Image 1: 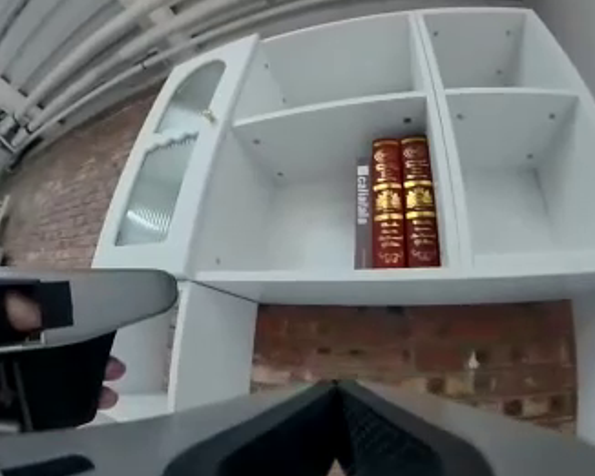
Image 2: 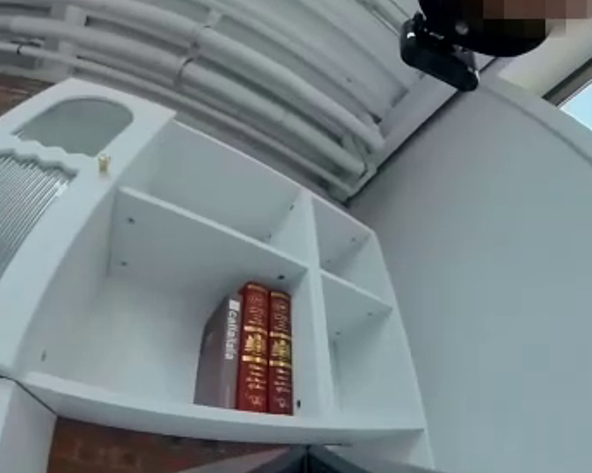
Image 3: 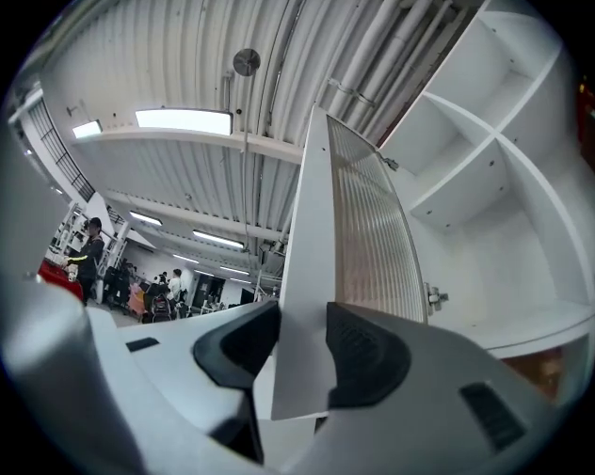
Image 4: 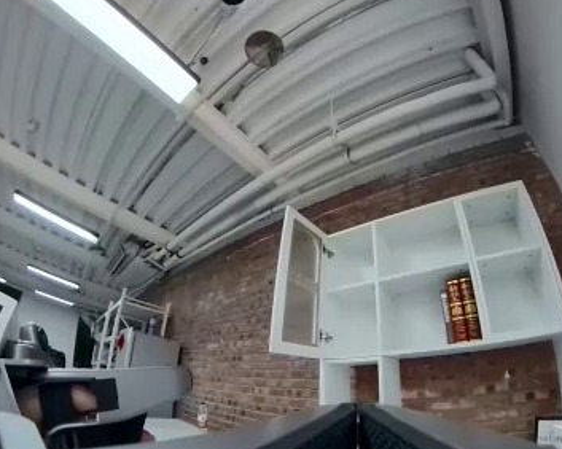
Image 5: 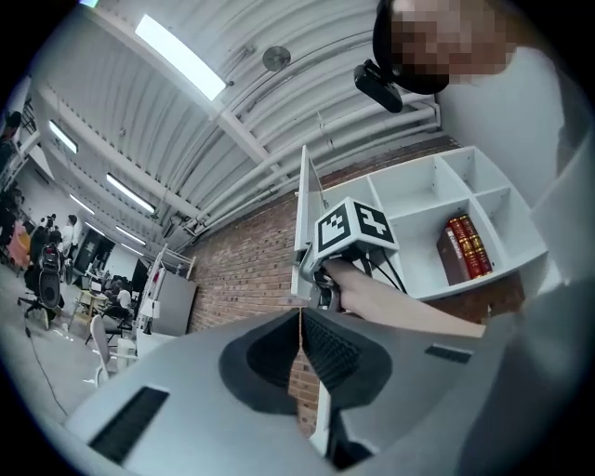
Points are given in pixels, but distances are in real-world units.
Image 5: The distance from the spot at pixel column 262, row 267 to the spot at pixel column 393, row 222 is 111.2 centimeters.
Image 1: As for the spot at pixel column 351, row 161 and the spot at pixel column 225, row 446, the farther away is the spot at pixel column 351, row 161.
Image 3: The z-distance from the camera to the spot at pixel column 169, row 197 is 261.0 centimeters.
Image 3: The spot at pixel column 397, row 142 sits 41.2 centimeters from the camera.
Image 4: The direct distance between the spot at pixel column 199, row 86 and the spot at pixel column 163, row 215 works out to 194.2 centimeters.
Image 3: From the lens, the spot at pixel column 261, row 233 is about 323.6 centimeters away.
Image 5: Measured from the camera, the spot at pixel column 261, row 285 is 117.3 centimeters away.
